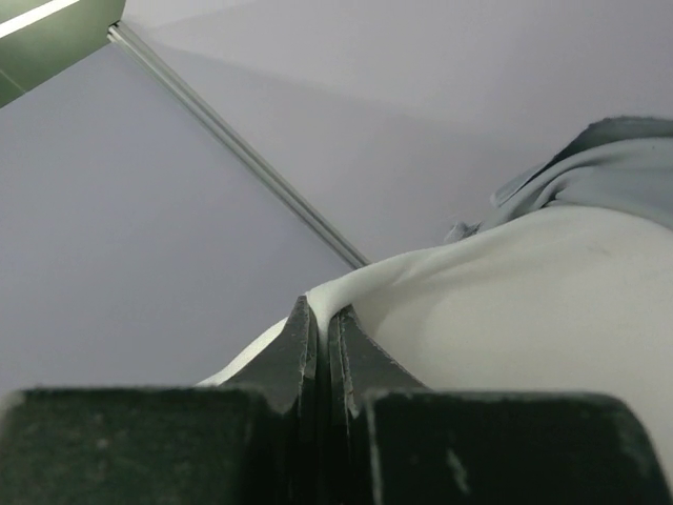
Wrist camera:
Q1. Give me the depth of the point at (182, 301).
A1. 84.1 centimetres

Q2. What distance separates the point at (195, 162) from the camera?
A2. 93.1 centimetres

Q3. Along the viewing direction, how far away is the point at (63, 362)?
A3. 71.7 centimetres

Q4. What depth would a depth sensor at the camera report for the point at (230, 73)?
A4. 86.5 centimetres

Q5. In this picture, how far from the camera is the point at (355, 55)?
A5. 71.9 centimetres

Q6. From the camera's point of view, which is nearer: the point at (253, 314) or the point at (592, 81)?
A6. the point at (592, 81)

